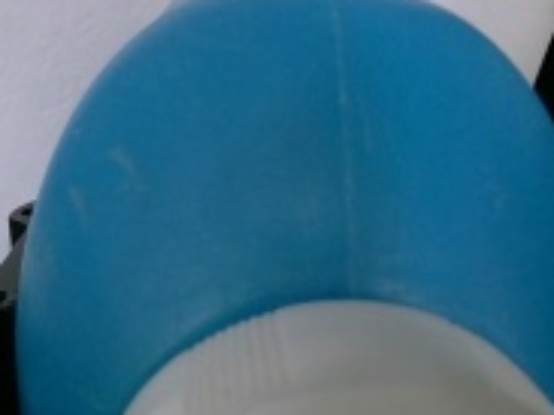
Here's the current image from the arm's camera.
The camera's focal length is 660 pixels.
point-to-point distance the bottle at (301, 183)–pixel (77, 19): 0.23 meters
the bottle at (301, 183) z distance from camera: 0.08 meters
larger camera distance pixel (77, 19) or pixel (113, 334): pixel (77, 19)
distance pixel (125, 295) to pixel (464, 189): 0.05 meters
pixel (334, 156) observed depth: 0.08 meters
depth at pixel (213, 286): 0.08 meters
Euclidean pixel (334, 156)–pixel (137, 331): 0.03 meters
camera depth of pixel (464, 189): 0.09 meters
